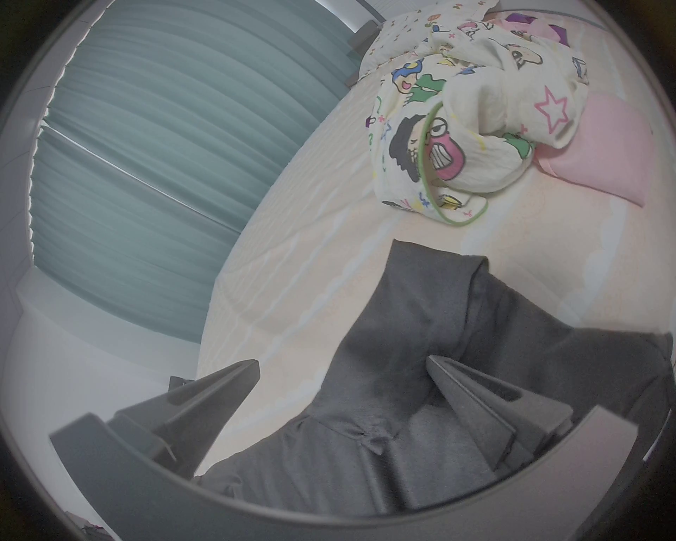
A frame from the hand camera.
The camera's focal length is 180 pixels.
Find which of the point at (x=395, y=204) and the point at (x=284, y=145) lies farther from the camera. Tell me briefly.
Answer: Probably the point at (x=284, y=145).
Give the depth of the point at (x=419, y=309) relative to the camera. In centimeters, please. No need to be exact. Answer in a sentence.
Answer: The point at (x=419, y=309) sits about 10 cm away.
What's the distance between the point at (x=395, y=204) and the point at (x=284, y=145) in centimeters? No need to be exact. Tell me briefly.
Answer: Just about 130 cm.
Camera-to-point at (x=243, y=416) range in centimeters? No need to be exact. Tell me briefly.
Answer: Around 23 cm.
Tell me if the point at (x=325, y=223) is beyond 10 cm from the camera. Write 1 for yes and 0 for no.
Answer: 1
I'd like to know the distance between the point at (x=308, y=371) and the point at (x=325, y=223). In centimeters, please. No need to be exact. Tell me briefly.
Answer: 20 cm
